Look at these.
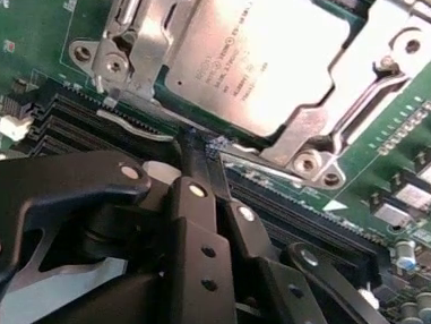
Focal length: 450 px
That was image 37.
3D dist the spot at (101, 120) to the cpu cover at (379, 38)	9.1 cm
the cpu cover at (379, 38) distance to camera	12.2 cm
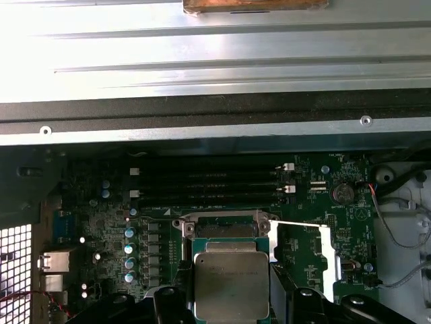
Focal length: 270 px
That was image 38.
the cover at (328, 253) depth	20.3 cm
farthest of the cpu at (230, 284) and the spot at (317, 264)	the spot at (317, 264)
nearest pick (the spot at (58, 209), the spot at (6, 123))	the spot at (6, 123)
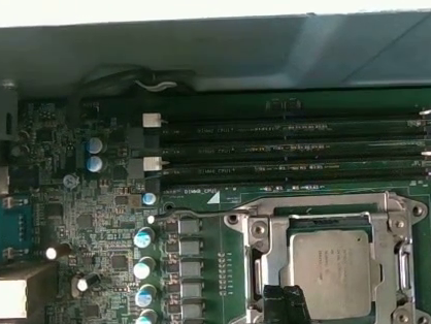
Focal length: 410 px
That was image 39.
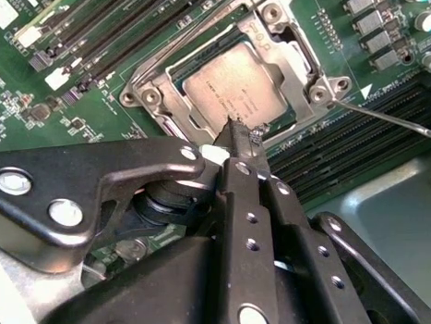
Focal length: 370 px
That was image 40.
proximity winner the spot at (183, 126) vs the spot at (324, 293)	the spot at (324, 293)
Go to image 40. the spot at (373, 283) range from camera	10.1 cm
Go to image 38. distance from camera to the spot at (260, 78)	29.1 cm
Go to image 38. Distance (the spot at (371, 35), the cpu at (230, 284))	30.5 cm
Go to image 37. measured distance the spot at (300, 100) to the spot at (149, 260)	6.7 cm
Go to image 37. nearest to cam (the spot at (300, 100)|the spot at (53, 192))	the spot at (53, 192)
